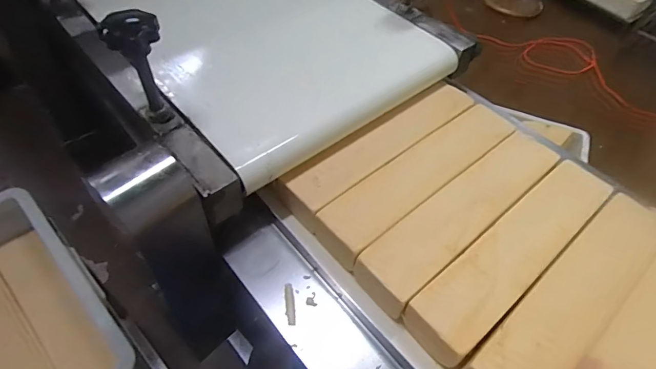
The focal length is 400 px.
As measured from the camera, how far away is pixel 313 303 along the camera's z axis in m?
0.485

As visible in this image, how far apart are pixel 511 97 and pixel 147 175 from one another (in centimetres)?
258.9

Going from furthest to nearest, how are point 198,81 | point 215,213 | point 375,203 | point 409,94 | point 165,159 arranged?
point 409,94 > point 198,81 > point 375,203 > point 215,213 > point 165,159

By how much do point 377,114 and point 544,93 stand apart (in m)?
2.223

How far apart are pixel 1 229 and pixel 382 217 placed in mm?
702

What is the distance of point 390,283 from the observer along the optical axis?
458 mm

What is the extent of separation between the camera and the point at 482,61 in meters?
2.528

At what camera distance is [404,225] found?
0.507 metres

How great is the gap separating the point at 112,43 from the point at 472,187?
0.478 m

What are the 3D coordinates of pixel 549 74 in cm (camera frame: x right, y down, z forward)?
(130.8, -64.9, 238.4)

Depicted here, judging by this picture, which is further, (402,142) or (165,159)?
(402,142)

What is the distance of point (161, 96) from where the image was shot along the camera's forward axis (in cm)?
50.8

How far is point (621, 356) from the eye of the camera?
0.421 m

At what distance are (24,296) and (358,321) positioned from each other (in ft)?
2.371

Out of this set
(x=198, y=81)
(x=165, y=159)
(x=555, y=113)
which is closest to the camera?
(x=165, y=159)

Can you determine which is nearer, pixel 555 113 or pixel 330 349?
pixel 330 349

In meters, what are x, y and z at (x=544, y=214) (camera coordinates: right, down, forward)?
(0.279, 0.039, 0.522)

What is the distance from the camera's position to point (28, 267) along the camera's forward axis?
2.577 ft

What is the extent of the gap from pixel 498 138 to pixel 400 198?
208mm

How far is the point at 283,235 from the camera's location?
543 mm

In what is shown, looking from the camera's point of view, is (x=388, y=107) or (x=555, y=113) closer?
(x=388, y=107)

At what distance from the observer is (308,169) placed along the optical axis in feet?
1.788

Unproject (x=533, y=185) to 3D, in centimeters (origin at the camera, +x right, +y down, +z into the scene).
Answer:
(28.5, 0.2, 56.0)
